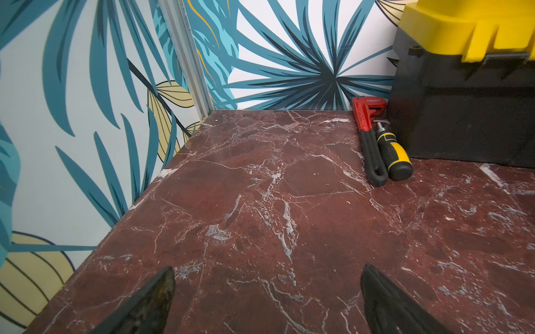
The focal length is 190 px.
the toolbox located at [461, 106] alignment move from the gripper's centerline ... right by 22 cm, then up by 5 cm
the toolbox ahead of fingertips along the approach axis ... 15 cm
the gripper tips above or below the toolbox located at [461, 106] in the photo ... below
